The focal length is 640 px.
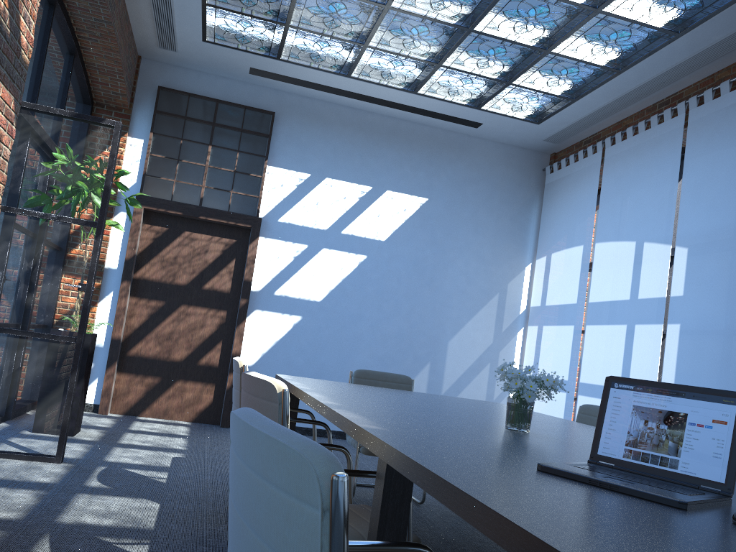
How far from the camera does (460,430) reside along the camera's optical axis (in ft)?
8.14

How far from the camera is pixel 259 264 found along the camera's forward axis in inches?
293

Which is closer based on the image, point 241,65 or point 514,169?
point 241,65

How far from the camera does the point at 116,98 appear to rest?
22.7 feet

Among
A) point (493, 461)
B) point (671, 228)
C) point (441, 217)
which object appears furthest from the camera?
point (441, 217)

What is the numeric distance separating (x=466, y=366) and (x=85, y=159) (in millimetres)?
5100

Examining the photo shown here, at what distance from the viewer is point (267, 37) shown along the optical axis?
634 centimetres

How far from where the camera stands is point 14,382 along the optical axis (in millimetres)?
4398

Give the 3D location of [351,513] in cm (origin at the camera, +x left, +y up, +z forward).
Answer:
(7, -86, 259)

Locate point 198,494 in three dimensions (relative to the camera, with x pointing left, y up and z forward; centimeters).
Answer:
(110, -125, 413)

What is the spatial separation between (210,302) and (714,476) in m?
6.34

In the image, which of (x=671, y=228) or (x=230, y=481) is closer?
(x=230, y=481)

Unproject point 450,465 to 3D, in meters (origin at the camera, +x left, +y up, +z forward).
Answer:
(-0.20, -0.41, 1.57)

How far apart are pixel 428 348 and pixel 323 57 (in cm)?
359

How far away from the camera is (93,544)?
296 cm

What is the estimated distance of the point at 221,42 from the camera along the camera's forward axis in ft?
21.6

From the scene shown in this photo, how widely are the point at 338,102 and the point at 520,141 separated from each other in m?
2.37

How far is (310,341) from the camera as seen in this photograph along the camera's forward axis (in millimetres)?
7553

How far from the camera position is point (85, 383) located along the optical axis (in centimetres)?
559

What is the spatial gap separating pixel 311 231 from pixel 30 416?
3.96m

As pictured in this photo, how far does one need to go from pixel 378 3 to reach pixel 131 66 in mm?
3010

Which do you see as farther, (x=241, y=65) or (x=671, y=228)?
(x=241, y=65)

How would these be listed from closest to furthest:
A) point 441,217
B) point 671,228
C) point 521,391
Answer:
point 521,391
point 671,228
point 441,217
